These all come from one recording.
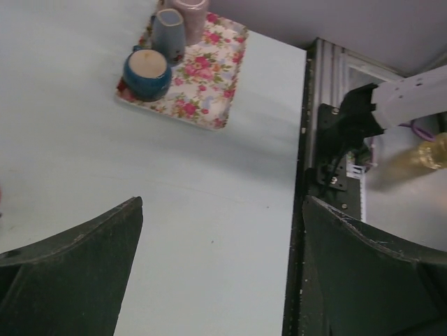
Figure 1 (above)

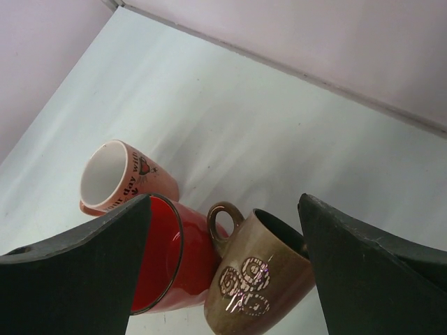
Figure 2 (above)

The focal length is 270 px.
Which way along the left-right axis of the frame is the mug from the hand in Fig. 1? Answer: left
